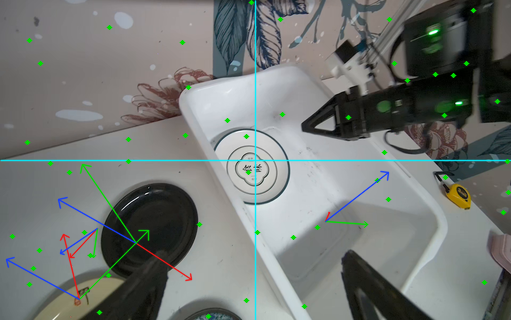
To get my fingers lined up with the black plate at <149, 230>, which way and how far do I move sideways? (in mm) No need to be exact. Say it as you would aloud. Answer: one hundred eighty-six millimetres left
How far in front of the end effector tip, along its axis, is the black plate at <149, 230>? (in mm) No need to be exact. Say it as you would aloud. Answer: one hundred seventy-three millimetres
